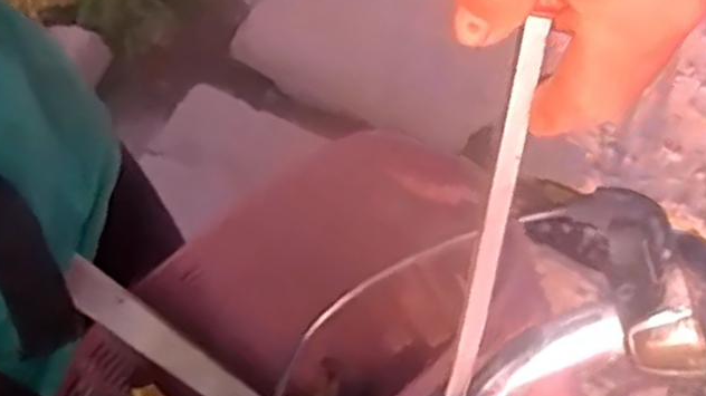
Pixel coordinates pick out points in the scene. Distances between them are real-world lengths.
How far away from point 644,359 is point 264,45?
5.456 ft

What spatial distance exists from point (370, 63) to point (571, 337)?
1.564m

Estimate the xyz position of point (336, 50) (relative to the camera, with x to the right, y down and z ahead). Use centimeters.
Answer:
(-3.4, -31.2, 189.0)

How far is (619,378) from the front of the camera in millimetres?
1454

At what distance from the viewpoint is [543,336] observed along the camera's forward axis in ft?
1.130

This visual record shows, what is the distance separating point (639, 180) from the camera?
168.7 cm

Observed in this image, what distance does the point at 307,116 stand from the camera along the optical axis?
1866 millimetres

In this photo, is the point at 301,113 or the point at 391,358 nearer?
the point at 391,358

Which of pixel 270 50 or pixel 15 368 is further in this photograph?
pixel 270 50

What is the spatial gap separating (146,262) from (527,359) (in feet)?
1.539

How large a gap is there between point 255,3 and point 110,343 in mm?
1378

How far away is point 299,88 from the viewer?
6.168ft

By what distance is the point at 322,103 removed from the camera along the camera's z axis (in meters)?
1.863

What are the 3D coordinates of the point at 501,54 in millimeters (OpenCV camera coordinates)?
(292, -284, 1759)

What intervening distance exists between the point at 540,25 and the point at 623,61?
55 millimetres

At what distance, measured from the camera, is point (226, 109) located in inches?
71.06

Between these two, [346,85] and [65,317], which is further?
[346,85]

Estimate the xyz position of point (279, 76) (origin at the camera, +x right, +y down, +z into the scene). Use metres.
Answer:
(-0.155, -0.258, 1.889)

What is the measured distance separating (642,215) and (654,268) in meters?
0.029

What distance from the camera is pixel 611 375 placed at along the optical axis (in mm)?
1453

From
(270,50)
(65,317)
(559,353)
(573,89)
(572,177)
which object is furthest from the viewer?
(270,50)

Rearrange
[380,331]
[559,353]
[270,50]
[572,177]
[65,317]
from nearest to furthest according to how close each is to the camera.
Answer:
[559,353], [65,317], [380,331], [572,177], [270,50]

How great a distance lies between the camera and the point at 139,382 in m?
0.680
